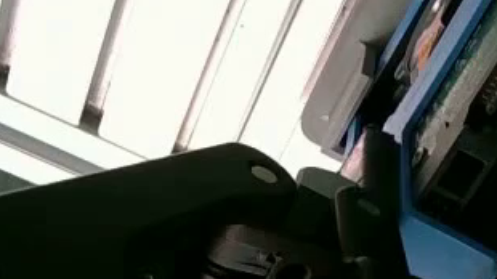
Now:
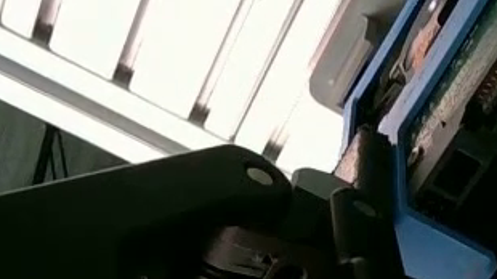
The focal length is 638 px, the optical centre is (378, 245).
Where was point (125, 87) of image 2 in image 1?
[94, 132]
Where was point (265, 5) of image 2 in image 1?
[246, 36]
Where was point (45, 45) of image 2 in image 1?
[2, 89]
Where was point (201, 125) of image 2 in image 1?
hidden
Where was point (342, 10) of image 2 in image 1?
[334, 38]
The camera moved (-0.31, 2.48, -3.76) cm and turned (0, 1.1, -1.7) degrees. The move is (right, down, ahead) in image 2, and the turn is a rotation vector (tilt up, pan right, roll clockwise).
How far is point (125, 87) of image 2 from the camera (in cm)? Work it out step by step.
Match in image 1: (94, 132)
Lens distortion: small
Corrected for the turn = (94, 132) rotated by (0, -1.1, 1.7) degrees = (83, 122)
Disparity in x = 83 - 125 = -42 px
Pixels from centre = 83 - 378 = -295 px
Depth = (focal length · move right - pixels from centre · move ahead) / disparity = (638 · (-0.31) - (-295) · (-3.76)) / (-42) = (-197.78 - 1109.2) / (-42) = -1306.98 / (-42) = 31.1 cm
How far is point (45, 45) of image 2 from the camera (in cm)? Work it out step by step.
Match in image 1: (2, 89)
Lens distortion: small
Corrected for the turn = (2, 89) rotated by (0, -1.1, 1.7) degrees = (-10, 76)
Disparity in x = -10 - 45 = -55 px
Pixels from centre = -10 - 378 = -388 px
Depth = (focal length · move right - pixels from centre · move ahead) / disparity = (638 · (-0.31) - (-388) · (-3.76)) / (-55) = (-197.78 - 1458.88) / (-55) = -1656.66 / (-55) = 30.1 cm
